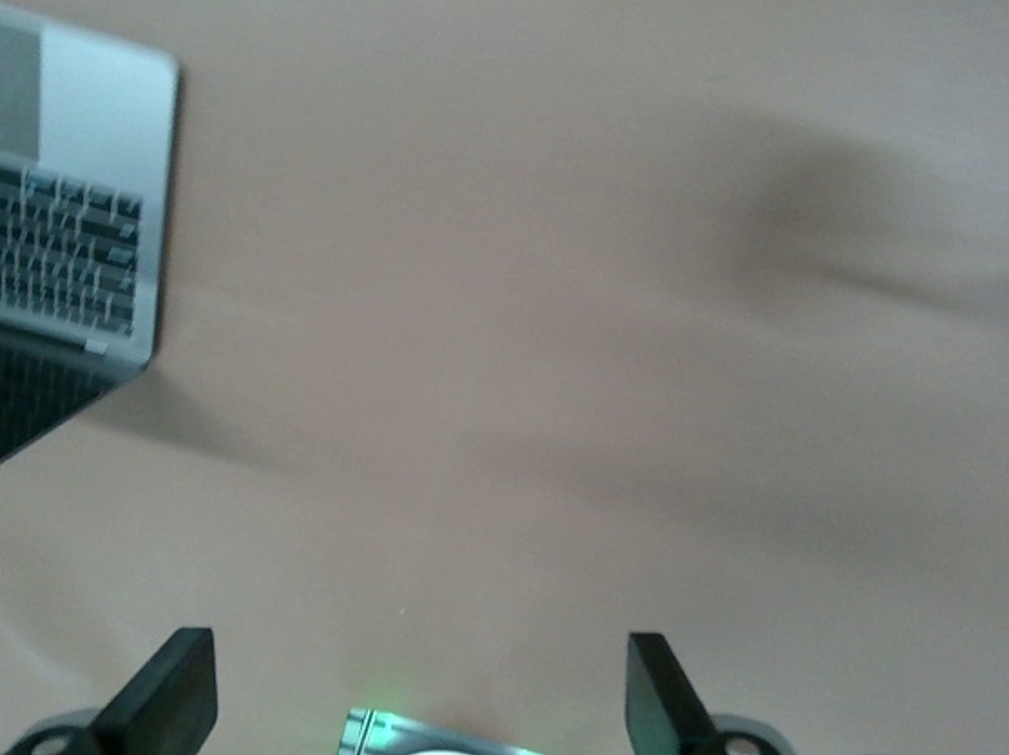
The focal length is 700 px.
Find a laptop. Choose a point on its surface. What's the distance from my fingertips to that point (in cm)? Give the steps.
Where the fingertips would meet: at (427, 647), depth ≈ 16.4 cm
Laptop: at (17, 245), depth ≈ 48.2 cm
Forward = object depth - fingertip depth = 48.2 - 16.4 = 31.8 cm
Right of the fingertips ≈ -30.6 cm
Down from the fingertips ≈ -16.2 cm
Straight-line distance = √(forward² + right² + down²) = √(31.8² + (-30.6)² + (-16.2)²) = 47.0 cm
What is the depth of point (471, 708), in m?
0.63
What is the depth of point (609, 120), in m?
0.44
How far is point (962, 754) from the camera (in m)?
0.62
